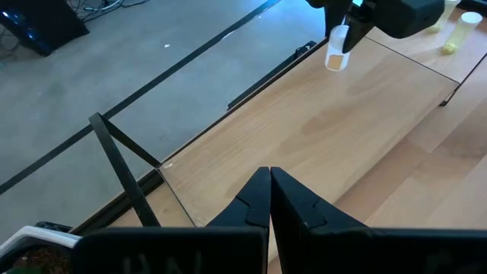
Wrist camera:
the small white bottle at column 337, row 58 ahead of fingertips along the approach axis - 28.4 cm
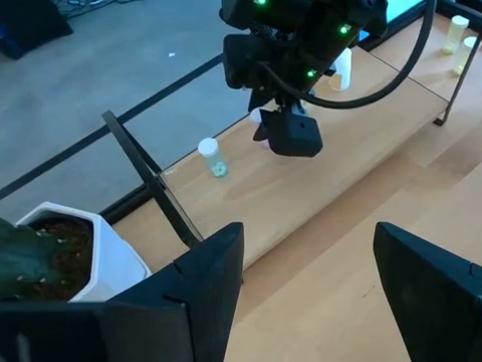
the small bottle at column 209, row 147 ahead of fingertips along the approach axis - 31.7 cm
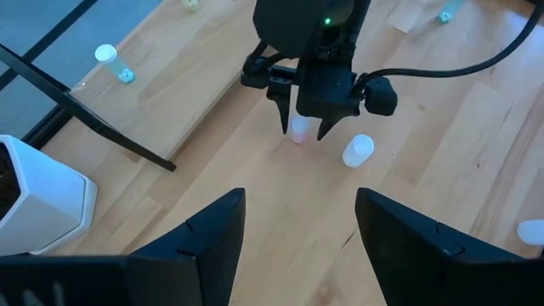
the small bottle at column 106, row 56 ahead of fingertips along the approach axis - 29.7 cm
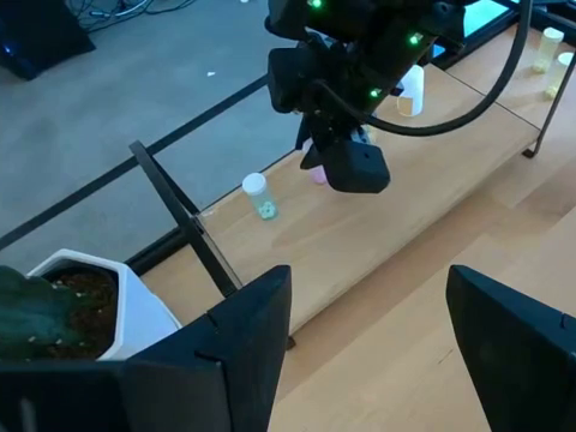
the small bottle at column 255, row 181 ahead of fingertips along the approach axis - 31.9 cm
